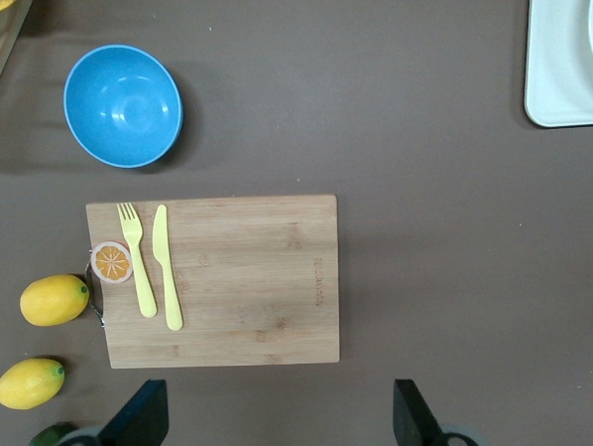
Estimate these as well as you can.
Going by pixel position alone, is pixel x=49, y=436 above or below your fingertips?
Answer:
In the camera image, pixel x=49, y=436 is below the fingertips.
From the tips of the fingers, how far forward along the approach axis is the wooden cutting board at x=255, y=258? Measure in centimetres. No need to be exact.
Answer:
Ignoring sideways offset, the wooden cutting board at x=255, y=258 is ahead of the fingertips along the gripper's pointing direction by 35 centimetres.
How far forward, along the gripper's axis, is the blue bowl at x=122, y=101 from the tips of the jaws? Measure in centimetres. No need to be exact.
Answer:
In the gripper's forward direction, the gap from the tips to the blue bowl at x=122, y=101 measures 33 centimetres.
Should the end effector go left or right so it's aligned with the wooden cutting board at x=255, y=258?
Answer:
In this image, the wooden cutting board at x=255, y=258 sits on the gripper's left.
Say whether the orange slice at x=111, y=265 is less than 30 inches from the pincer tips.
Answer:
Yes.
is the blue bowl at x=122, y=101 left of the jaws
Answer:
Yes.
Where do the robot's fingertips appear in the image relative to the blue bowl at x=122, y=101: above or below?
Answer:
The robot's fingertips appear below the blue bowl at x=122, y=101 in the image.
